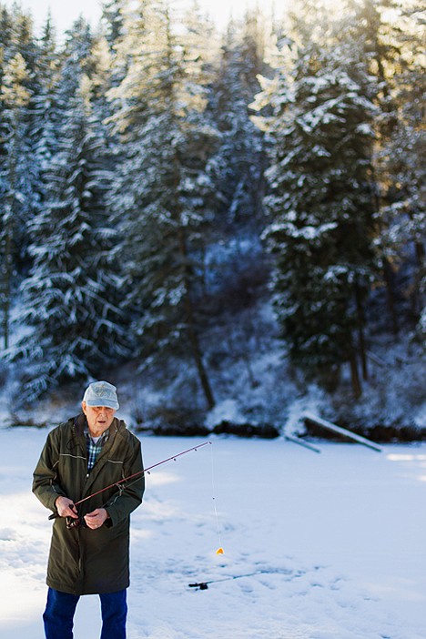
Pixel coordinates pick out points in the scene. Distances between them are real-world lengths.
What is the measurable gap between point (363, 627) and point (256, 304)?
74.4 feet

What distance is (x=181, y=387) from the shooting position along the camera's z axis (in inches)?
942

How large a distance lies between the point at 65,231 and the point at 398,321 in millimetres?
15110

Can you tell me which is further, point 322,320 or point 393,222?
point 393,222

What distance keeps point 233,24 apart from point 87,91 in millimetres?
31319

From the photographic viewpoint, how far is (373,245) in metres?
17.5

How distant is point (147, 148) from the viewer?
2128 centimetres

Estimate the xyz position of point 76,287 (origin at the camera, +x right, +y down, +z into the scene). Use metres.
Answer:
(-6.13, -1.46, 24.66)

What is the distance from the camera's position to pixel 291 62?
19016 millimetres

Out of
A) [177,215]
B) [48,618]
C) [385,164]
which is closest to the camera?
[48,618]

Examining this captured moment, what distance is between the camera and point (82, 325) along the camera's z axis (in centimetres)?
2502

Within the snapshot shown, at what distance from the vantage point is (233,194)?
37750 mm

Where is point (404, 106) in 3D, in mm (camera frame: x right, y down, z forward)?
(5847, -6513, 16703)

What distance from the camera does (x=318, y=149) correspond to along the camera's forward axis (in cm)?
1802

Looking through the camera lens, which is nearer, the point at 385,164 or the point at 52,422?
the point at 385,164

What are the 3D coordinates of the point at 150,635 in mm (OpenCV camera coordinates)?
(-532, 2697, 4668)

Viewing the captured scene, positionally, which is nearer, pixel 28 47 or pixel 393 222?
pixel 393 222

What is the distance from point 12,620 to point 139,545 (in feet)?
9.06

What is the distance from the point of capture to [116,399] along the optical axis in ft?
12.2

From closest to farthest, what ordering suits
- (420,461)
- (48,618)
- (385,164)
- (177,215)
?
1. (48,618)
2. (420,461)
3. (385,164)
4. (177,215)

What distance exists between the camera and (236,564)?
6.62 m

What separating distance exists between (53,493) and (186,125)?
19.7 metres

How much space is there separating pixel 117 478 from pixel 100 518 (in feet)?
1.04
